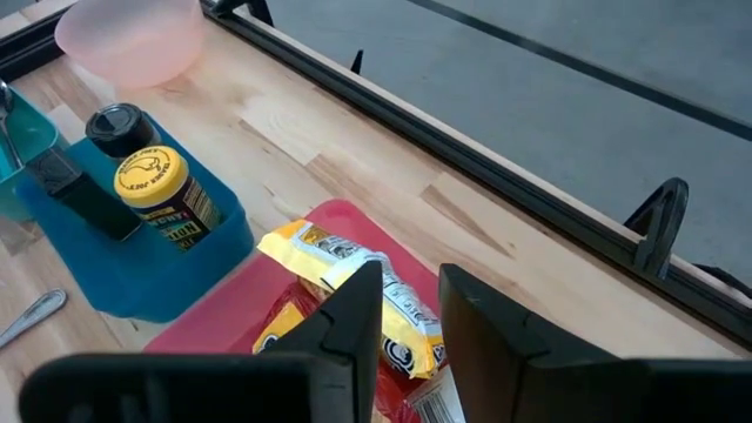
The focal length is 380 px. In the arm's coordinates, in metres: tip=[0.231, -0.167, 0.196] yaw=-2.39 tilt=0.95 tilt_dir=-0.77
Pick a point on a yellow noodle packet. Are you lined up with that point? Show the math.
Yellow noodle packet: at (314, 253)
Where the gripper would land if it went straight down: (412, 359)
Gap right in the picture ≈ -0.053 m
Gap up in the picture ≈ 0.058 m
Picture right, in the arm's axes = (cos(yaw), sin(yaw)) = (cos(-2.39), sin(-2.39)) = (-0.731, -0.683)
Picture up, in the arm's axes = (-sin(yaw), cos(yaw)) = (0.683, -0.731)
Move = gap right · picture right + gap up · picture up = -0.053 · (-0.731, -0.683) + 0.058 · (0.683, -0.731) = (0.078, -0.006) m
Target = tip + move = (0.231, -0.167) + (0.078, -0.006) = (0.309, -0.173) m
Length of the move = √(0.078² + (-0.006)²) = 0.078 m
Lined up (within 0.02 m)? 0.078 ≥ 0.02, so no
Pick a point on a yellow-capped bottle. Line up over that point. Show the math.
Yellow-capped bottle: at (158, 188)
Where the gripper would land if it went straight down: (412, 359)
Gap right in the picture ≈ -0.169 m
Gap up in the picture ≈ 0.116 m
Picture right, in the arm's axes = (cos(yaw), sin(yaw)) = (cos(-2.39), sin(-2.39)) = (-0.731, -0.683)
Picture up, in the arm's axes = (-sin(yaw), cos(yaw)) = (0.683, -0.731)
Move = gap right · picture right + gap up · picture up = -0.169 · (-0.731, -0.683) + 0.116 · (0.683, -0.731) = (0.203, 0.031) m
Target = tip + move = (0.231, -0.167) + (0.203, 0.031) = (0.434, -0.136) m
Length of the move = √(0.203² + 0.031²) = 0.205 m
Lined up to begin with (within 0.02 m)? 0.205 ≥ 0.02, so no
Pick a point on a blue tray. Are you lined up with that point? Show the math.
Blue tray: at (119, 283)
Where the gripper would land if it went straight down: (412, 359)
Gap right in the picture ≈ -0.261 m
Gap up in the picture ≈ 0.094 m
Picture right, in the arm's axes = (cos(yaw), sin(yaw)) = (cos(-2.39), sin(-2.39)) = (-0.731, -0.683)
Picture up, in the arm's axes = (-sin(yaw), cos(yaw)) = (0.683, -0.731)
Move = gap right · picture right + gap up · picture up = -0.261 · (-0.731, -0.683) + 0.094 · (0.683, -0.731) = (0.255, 0.110) m
Target = tip + move = (0.231, -0.167) + (0.255, 0.110) = (0.486, -0.057) m
Length of the move = √(0.255² + 0.110²) = 0.278 m
Lined up (within 0.02 m)? 0.278 ≥ 0.02, so no
